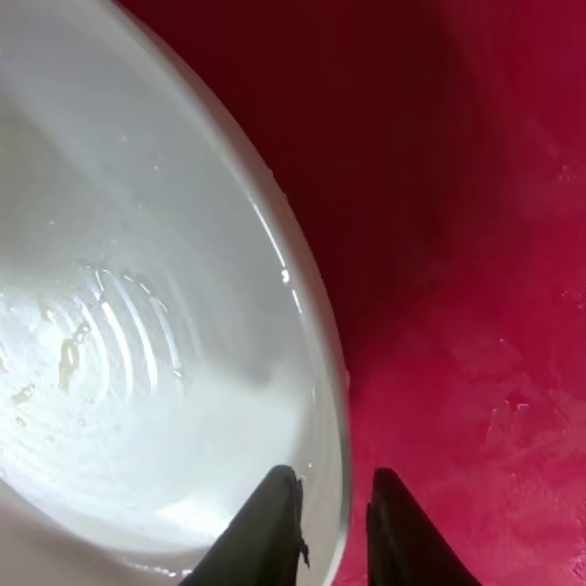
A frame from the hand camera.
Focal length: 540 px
What is the distance that the fingertips are from the white plate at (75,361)?
a: 4.0cm
b: 8.1cm
=> b
